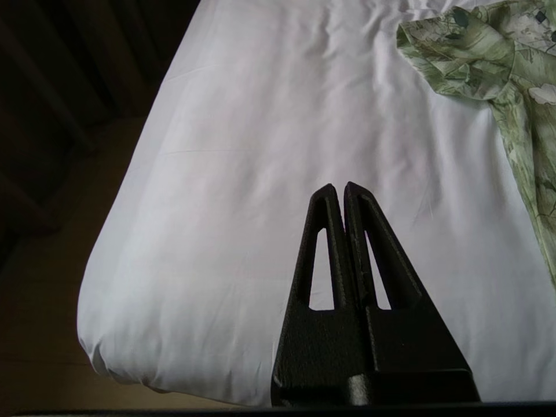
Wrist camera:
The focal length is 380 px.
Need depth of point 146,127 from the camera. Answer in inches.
about 16.7in
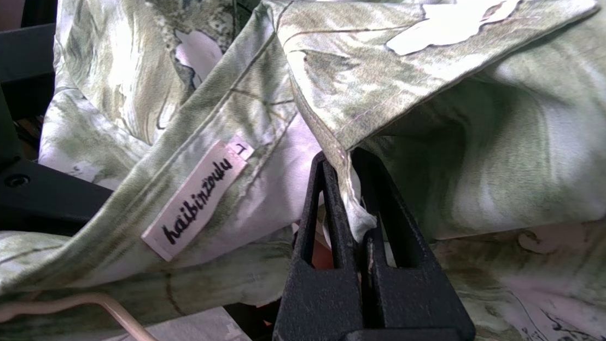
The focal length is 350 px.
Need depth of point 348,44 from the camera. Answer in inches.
about 4.6in
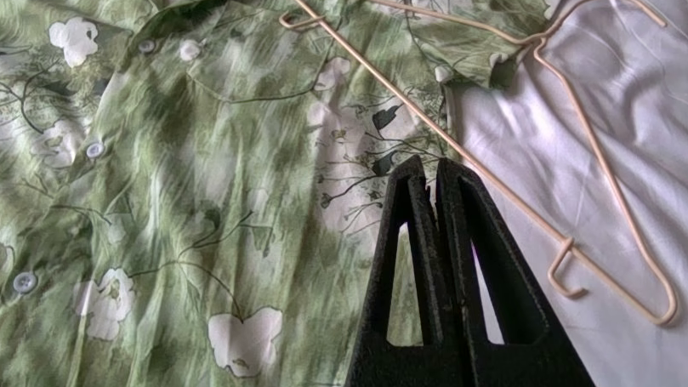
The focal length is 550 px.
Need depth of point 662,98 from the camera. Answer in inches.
about 15.2in
